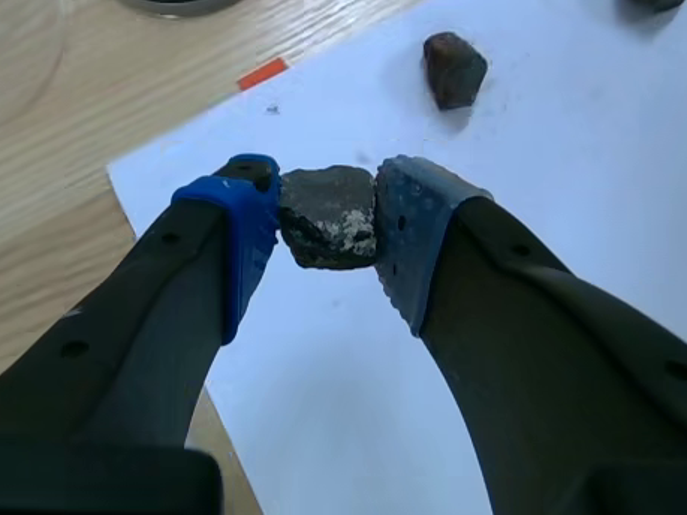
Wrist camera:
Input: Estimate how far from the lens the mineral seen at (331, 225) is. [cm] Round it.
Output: That's 13 cm.
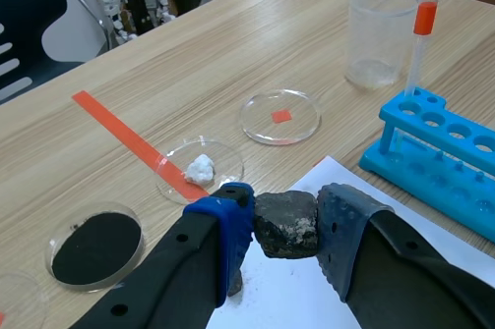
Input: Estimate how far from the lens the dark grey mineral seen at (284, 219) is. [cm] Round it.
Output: That's 14 cm.
